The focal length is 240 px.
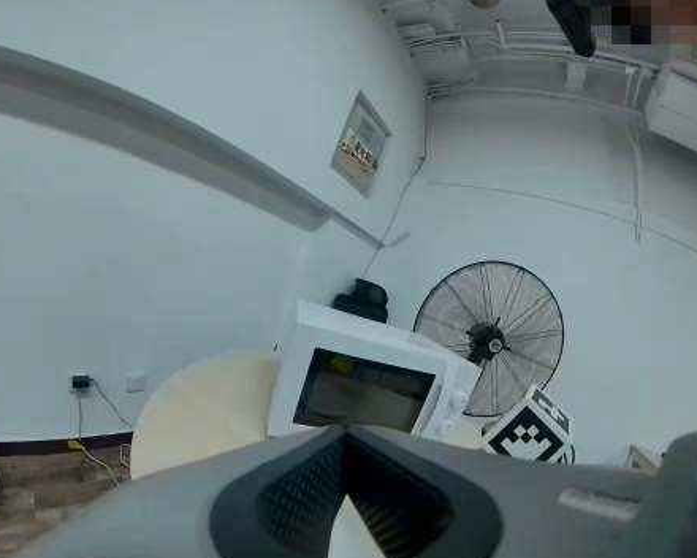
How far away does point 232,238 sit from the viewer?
1.098m

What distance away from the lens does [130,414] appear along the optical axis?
0.783 m

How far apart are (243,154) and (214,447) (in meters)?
1.035

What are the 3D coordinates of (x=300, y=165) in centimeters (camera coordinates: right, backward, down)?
(-23.1, -112.7, -56.1)

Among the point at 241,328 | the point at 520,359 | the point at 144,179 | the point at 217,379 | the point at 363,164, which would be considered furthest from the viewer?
the point at 363,164

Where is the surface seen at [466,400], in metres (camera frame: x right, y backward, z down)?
(0.277, -0.478, 0.273)

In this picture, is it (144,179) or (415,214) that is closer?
(144,179)

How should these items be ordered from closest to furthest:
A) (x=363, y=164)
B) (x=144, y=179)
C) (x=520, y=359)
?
1. (x=144, y=179)
2. (x=520, y=359)
3. (x=363, y=164)

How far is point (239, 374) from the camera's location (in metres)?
0.616

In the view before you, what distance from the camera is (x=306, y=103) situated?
105.3cm

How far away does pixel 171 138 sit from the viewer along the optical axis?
0.765 meters

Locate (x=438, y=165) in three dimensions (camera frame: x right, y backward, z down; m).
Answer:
(0.758, -1.926, -0.978)

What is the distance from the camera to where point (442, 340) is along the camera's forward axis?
3.938 feet

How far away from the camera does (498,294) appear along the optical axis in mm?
1106

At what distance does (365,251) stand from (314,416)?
1.502 meters

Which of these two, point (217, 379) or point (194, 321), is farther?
point (194, 321)

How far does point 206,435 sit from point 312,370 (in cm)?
24.1

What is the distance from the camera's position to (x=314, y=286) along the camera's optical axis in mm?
1531

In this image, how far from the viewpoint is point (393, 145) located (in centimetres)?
171.3

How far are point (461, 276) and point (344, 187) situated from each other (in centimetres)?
84.0

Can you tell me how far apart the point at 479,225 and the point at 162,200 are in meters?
1.904

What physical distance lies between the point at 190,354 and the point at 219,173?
2.888ft

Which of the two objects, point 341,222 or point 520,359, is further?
point 341,222
